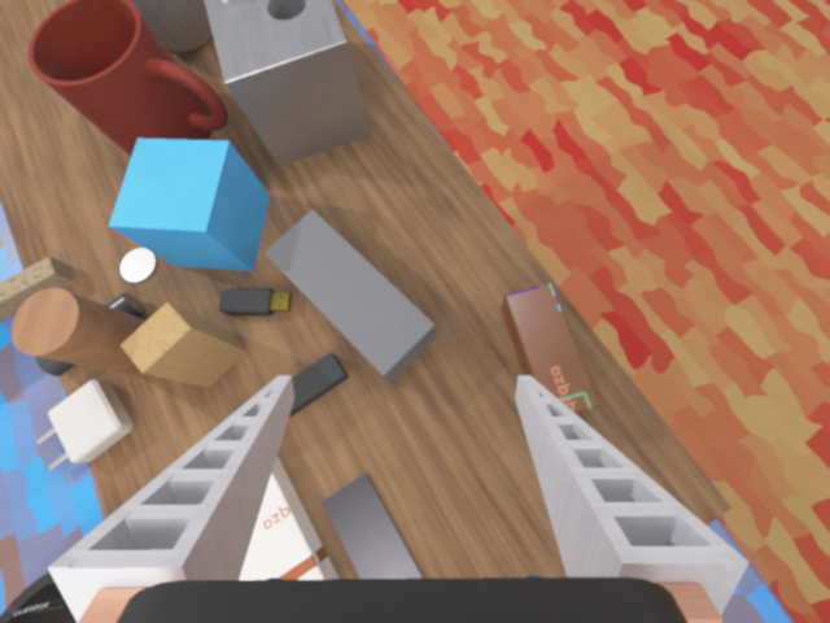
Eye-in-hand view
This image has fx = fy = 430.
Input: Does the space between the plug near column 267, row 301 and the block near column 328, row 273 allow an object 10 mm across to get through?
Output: no
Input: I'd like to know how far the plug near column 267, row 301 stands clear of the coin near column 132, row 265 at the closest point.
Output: approx. 60 mm
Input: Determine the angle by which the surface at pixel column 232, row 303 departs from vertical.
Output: approx. 89 degrees
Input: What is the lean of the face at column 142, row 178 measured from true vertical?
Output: approx. 90 degrees
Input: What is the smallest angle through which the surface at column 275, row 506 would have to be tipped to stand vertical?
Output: approx. 90 degrees
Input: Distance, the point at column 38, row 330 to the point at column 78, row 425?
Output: approx. 80 mm
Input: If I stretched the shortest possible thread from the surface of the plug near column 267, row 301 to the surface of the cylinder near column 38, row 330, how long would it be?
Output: approx. 36 mm
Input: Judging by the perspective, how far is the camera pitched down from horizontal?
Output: approx. 73 degrees
